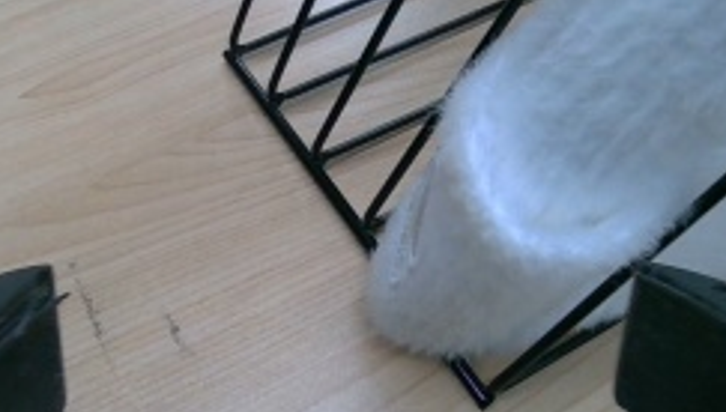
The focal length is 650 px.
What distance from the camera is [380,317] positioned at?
184 millimetres

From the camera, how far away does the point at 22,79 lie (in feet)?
0.79

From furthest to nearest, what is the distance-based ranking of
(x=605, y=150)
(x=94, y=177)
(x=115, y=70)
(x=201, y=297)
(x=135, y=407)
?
(x=115, y=70) > (x=94, y=177) > (x=201, y=297) > (x=135, y=407) > (x=605, y=150)

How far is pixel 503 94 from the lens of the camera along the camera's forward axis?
0.13 metres

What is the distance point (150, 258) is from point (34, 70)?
0.10 metres

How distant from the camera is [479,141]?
13.2cm

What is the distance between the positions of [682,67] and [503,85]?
29mm

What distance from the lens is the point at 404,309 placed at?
17.1 centimetres

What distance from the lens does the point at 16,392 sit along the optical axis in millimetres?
73

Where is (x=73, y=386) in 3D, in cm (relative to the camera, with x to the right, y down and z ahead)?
(-8.4, 5.3, 17.6)

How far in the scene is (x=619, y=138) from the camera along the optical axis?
0.409 ft

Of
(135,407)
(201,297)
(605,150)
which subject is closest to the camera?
(605,150)

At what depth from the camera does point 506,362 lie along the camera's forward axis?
19.2cm

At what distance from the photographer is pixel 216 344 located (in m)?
0.19

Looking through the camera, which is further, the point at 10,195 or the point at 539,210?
the point at 10,195

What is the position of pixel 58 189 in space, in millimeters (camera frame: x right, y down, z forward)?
(-105, -6, 214)

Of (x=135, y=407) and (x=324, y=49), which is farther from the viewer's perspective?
(x=324, y=49)

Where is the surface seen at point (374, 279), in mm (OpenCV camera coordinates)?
(3, 21, 185)

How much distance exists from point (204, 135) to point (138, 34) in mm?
62

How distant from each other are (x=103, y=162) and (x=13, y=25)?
0.290 feet

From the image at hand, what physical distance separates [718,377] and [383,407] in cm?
11.2

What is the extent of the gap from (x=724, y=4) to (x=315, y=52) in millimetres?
169

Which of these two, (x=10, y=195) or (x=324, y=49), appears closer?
(x=10, y=195)
